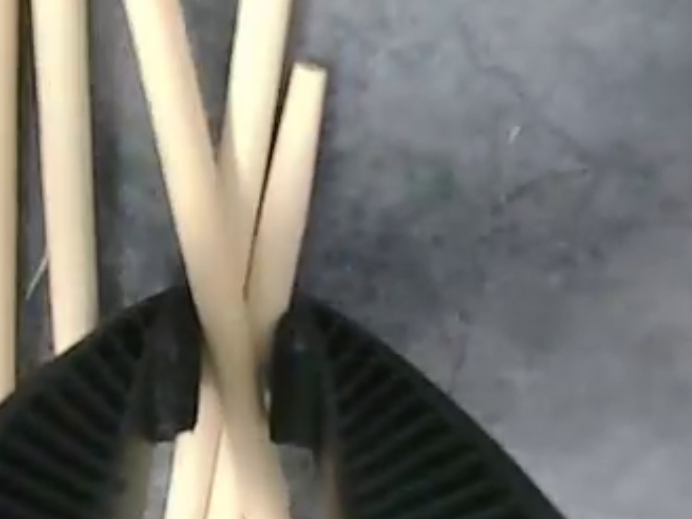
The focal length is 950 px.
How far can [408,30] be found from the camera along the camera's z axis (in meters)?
0.106

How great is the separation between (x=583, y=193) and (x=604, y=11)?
0.022 metres

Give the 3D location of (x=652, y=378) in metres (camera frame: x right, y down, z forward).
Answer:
(0.040, 0.015, 0.127)

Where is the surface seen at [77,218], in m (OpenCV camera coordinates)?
(-0.033, -0.005, 0.114)

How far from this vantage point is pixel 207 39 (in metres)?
0.107

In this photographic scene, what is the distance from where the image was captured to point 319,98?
0.109 meters

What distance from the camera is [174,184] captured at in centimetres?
10.9

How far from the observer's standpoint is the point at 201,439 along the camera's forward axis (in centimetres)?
12.9

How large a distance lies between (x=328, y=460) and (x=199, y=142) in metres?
0.038

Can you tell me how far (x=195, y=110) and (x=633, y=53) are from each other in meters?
0.050

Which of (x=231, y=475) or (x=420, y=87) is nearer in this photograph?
(x=420, y=87)

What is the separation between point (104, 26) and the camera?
0.109 meters

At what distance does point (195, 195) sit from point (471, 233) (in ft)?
0.112

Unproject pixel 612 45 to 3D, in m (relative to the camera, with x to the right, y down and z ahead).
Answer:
(0.030, -0.024, 0.108)

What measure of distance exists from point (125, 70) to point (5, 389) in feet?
0.150

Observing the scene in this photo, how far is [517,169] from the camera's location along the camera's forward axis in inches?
4.49

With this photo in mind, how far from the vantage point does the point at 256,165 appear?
112 mm

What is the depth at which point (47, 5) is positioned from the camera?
0.338 ft

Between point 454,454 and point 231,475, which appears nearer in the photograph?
point 454,454

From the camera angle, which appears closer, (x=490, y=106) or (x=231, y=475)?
(x=490, y=106)
